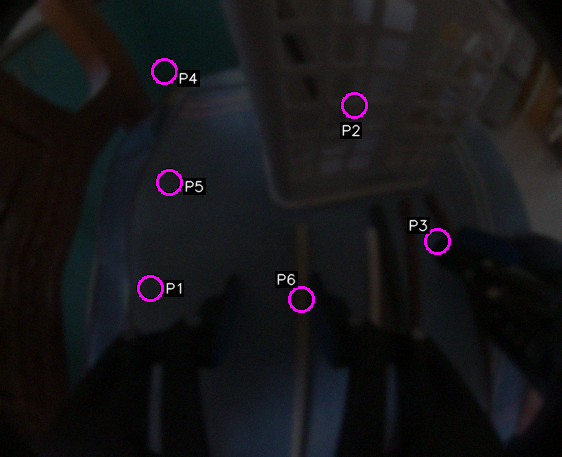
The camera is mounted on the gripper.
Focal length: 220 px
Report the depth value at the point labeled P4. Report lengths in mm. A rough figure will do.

863 millimetres

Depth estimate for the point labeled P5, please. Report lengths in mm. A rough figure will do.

151 millimetres

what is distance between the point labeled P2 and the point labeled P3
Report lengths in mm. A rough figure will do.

113 millimetres

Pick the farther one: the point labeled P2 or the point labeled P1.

the point labeled P1

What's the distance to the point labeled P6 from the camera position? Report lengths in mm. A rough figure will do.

118 millimetres

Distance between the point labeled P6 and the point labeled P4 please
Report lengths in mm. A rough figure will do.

1321 millimetres

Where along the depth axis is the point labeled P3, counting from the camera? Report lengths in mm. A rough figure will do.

120 millimetres

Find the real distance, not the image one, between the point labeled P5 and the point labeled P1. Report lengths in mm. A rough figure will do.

80 millimetres

